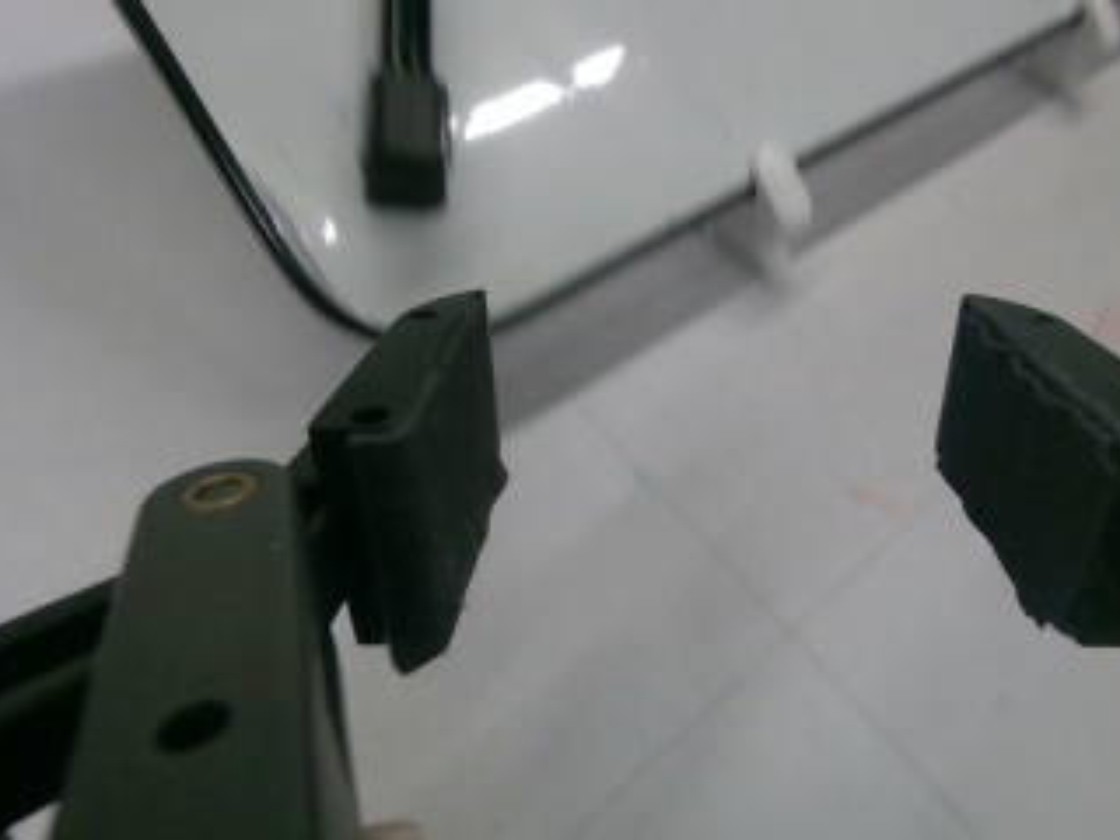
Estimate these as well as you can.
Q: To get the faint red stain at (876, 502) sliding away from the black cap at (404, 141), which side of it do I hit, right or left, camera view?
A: Left.
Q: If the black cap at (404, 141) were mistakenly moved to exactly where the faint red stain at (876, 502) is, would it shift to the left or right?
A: Right.
